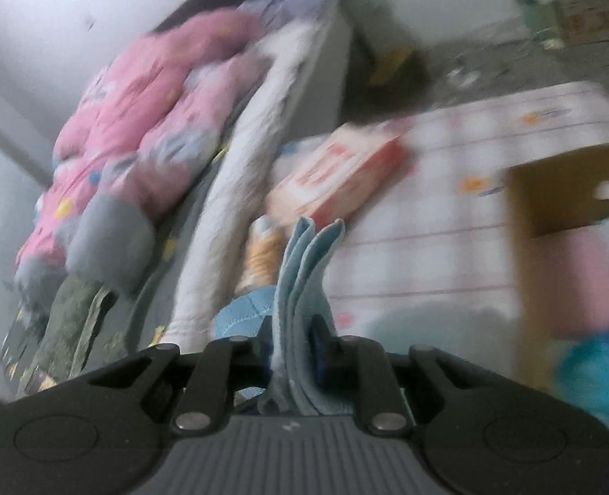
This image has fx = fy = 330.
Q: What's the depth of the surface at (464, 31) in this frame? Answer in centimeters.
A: 131.8cm.
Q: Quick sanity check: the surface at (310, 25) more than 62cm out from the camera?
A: Yes.
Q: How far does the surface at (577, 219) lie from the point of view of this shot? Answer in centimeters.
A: 23.9cm.
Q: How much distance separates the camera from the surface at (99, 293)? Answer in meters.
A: 0.646m.
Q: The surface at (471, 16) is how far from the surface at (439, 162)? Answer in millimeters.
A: 1482mm.
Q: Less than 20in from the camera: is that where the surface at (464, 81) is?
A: No.
